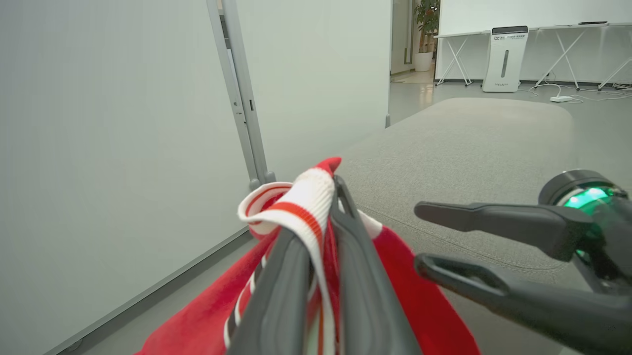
<question>Looking at this photo, would you say the spot at pixel (x=277, y=49) is nearer to the camera than the grey seat seen at (x=474, y=143)?</question>
<answer>No</answer>
<question>Is the spot at pixel (x=74, y=311) less than 300 mm out from the lens?</question>
<answer>No</answer>
<question>Pick the farther one: the spot at pixel (x=491, y=123) or the spot at pixel (x=461, y=36).</question>
<answer>The spot at pixel (x=461, y=36)</answer>
<question>Could you estimate how far the spot at pixel (x=352, y=45) is from the camera?</question>
<answer>1069 mm</answer>
<question>Is the spot at pixel (x=493, y=84) at less than 7000 mm from the camera?</question>
<answer>Yes</answer>
<question>Estimate the camera's range to the spot at pixel (x=455, y=192).</question>
<answer>435 mm</answer>
<question>Between the spot at pixel (x=461, y=36) and the grey seat seen at (x=474, y=143), how far is it?</question>
<answer>3384 mm</answer>
